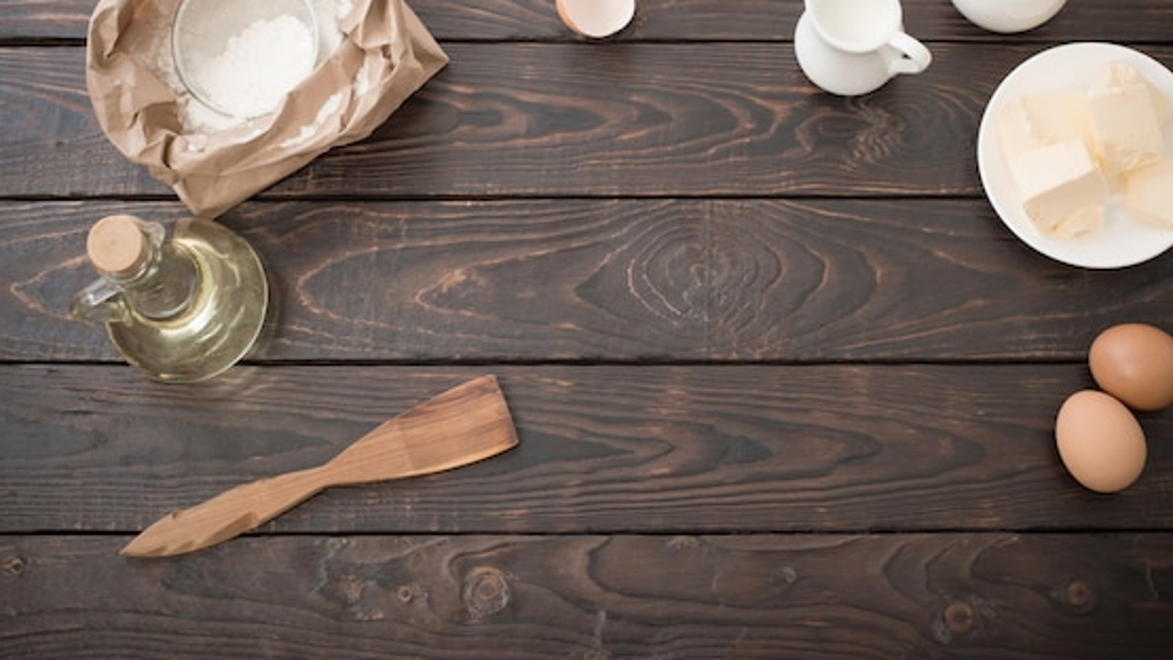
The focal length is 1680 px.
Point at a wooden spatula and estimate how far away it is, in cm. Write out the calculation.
Position in the image: (364, 460)
Opposite edges: (123, 553), (504, 409)
Size in the image = sqrt((504 - 123)^2 + (553 - 409)^2) = 407 px
Real size ≈ 22.0 cm
Depth = focal length * real size / size in the image = 1680 * 22.0 / 407 = 90.8 cm
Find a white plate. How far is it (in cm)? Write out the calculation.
Position in the image: (1119, 225)
Opposite edges: (1023, 62), (1167, 248)
Size in the image = sqrt((1167 - 1023)^2 + (248 - 62)^2) = 235 px
Real size ≈ 12.8 cm
Depth = focal length * real size / size in the image = 1680 * 12.8 / 235 = 91.5 cm
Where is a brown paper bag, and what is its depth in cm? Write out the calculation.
Position in the image: (309, 115)
Opposite edges: (94, 102), (402, 1)
Size in the image = sqrt((402 - 94)^2 + (102 - 1)^2) = 324 px
Real size ≈ 17.5 cm
Depth = focal length * real size / size in the image = 1680 * 17.5 / 324 = 90.7 cm
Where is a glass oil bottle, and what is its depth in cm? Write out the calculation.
Position in the image: (174, 295)
Opposite edges: (89, 259), (263, 326)
Size in the image = sqrt((263 - 89)^2 + (326 - 259)^2) = 186 px
Real size ≈ 9.9 cm
Depth = focal length * real size / size in the image = 1680 * 9.9 / 186 = 89.4 cm
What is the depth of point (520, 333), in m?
0.929
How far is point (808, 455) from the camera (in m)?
0.919
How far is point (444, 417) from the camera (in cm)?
91.3
